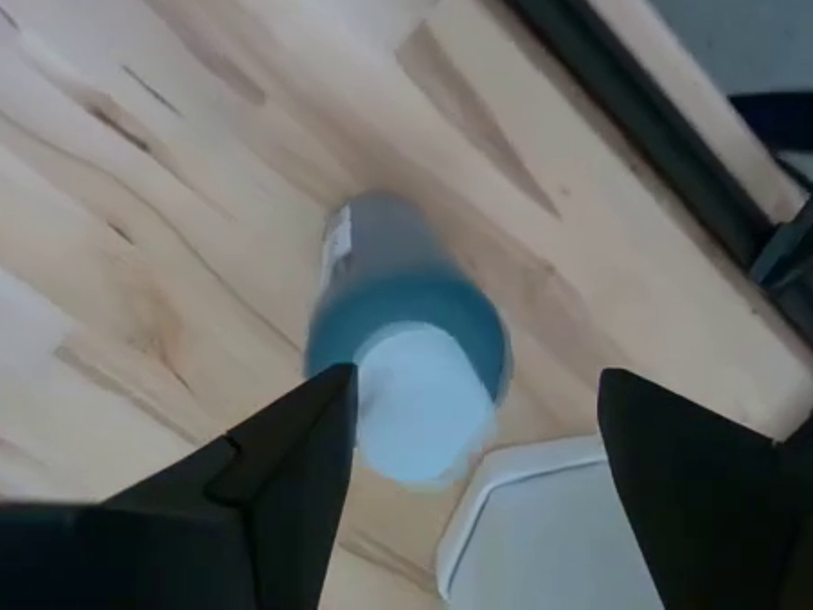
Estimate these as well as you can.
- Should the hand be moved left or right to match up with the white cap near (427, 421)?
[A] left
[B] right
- A
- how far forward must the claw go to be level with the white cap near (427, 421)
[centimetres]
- 0.8 centimetres
